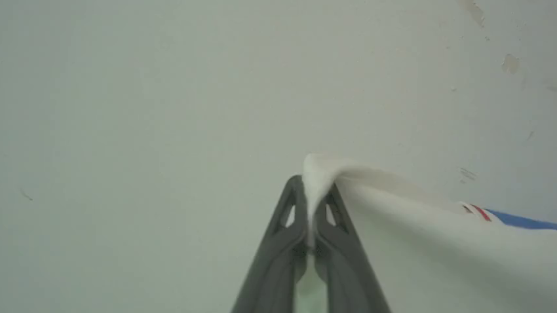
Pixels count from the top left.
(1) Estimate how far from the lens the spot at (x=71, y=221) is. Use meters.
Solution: 0.241 m
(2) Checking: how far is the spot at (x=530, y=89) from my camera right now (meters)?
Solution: 0.245 m
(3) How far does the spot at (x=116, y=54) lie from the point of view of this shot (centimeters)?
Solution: 24.5 cm
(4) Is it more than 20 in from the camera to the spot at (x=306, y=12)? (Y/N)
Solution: N
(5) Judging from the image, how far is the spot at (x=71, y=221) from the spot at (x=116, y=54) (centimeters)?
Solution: 12.2 cm
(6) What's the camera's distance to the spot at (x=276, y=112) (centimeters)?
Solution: 24.1 cm
